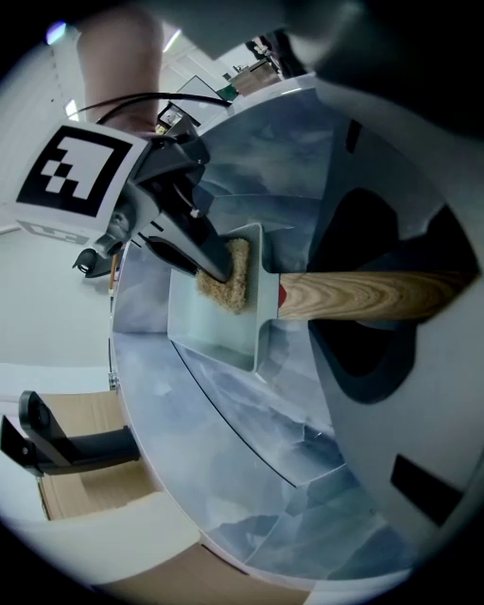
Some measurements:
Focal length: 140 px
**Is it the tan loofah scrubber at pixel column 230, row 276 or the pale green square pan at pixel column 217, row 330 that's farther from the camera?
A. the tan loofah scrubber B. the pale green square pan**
B.

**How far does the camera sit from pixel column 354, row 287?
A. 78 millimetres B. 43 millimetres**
A.

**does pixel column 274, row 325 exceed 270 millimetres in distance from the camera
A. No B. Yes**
A.

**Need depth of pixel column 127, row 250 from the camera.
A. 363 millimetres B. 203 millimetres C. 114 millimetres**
B.

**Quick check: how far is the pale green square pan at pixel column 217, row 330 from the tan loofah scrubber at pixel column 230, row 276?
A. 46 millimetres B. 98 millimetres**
B.

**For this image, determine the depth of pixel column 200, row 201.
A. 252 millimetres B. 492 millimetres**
A.

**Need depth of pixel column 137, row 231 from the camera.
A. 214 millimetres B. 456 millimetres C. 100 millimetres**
C.

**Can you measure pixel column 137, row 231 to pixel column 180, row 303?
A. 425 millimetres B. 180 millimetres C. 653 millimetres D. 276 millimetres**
B.

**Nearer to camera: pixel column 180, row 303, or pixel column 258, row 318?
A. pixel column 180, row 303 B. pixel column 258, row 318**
B.

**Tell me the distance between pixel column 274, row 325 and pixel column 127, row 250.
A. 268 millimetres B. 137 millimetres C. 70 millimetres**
A.

